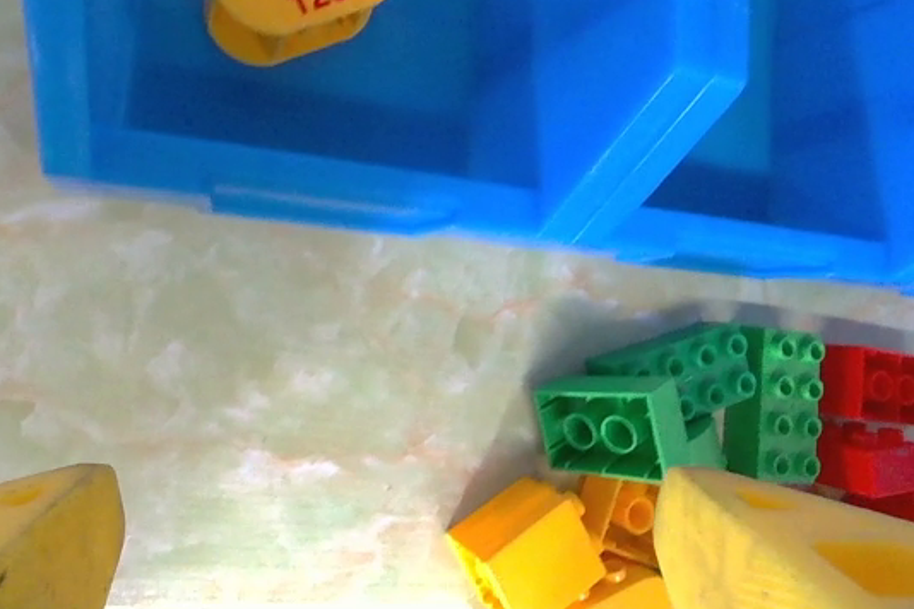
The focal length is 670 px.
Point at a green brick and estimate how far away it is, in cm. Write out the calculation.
Position in the image: (610, 426)
Opposite edges: (541, 429), (685, 429)
Span in pixels = 685 - 541 = 144 px
Actual span: about 5.1 cm
Distance from the camera = focal length * actual span / span in pixels = 670 * 5.1 / 144 = 23.7 cm
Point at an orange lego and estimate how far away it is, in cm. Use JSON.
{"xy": [526, 551], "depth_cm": 22.5}
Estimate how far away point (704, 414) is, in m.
0.27
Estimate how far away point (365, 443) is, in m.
0.24
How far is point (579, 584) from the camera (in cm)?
22.9
